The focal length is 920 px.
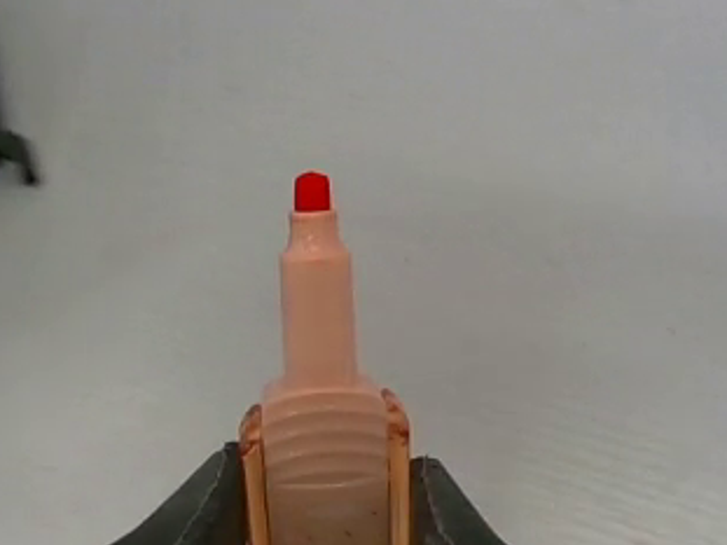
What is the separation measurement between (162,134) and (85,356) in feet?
0.295

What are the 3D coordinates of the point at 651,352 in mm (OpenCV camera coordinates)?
(90, 25, 285)

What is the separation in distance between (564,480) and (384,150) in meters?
0.132

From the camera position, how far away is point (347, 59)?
13.74 inches

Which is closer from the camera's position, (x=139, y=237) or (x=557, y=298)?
(x=557, y=298)

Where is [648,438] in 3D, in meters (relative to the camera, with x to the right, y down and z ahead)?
(0.087, 0.051, 0.276)

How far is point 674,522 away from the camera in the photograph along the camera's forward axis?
26.6 centimetres

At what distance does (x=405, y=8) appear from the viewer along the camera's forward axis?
35.1cm

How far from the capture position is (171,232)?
341 mm

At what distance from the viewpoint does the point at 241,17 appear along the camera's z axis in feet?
1.203

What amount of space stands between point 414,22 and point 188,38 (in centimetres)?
9.0

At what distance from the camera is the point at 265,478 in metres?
0.133

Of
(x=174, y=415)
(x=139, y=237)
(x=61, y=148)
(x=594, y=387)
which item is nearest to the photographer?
(x=594, y=387)

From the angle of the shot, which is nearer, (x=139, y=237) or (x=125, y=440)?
(x=125, y=440)

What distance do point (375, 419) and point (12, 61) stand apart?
312 mm

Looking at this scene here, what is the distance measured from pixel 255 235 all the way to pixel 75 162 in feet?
0.277

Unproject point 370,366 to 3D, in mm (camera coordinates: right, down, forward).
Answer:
(2, 32, 306)

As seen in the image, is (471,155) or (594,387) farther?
(471,155)

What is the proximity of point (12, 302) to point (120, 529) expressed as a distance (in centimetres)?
10.0

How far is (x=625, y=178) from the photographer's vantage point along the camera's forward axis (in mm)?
307

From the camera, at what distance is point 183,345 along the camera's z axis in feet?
1.065

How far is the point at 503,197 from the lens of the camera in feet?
1.034

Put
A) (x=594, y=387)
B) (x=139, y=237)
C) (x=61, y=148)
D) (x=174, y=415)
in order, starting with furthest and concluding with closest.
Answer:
(x=61, y=148)
(x=139, y=237)
(x=174, y=415)
(x=594, y=387)
